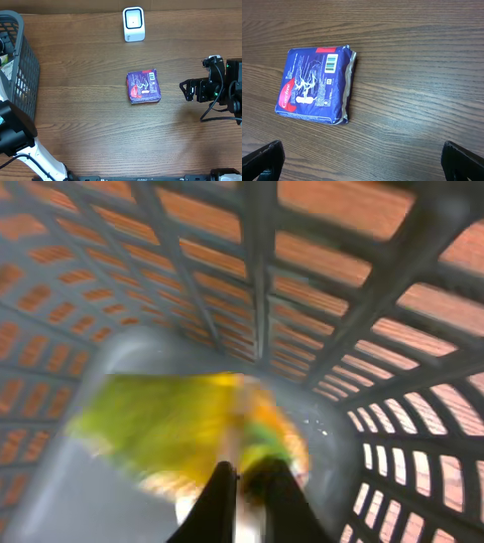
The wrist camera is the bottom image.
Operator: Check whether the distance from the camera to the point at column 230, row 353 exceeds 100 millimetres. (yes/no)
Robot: yes
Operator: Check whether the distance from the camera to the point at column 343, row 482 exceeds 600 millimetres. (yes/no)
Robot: no
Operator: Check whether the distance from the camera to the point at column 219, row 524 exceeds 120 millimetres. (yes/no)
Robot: no
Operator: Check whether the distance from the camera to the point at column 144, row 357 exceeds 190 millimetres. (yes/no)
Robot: yes
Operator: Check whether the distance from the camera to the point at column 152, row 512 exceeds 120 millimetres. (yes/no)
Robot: yes
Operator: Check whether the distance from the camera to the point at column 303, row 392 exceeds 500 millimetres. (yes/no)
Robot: no
